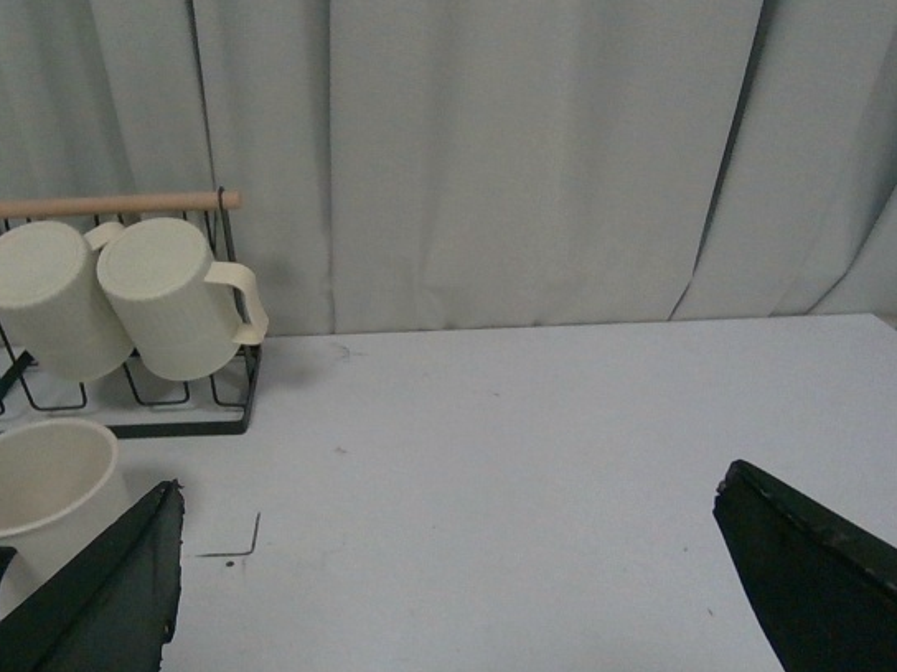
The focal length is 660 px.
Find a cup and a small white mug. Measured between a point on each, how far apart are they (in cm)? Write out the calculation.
Cup: pixel (162, 280), depth ≈ 42.7 cm
Small white mug: pixel (37, 490), depth ≈ 41.4 cm
Offset in the image plane ≈ 15.4 cm
Depth offset = 42.7 - 41.4 = 1.3 cm
Total distance = √(offset in the image plane² + depth offset²) = √(15.4² + 1.3²) = 15.5 cm
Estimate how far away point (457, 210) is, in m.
0.56
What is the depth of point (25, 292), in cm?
42.3
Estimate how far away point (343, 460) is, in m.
0.50
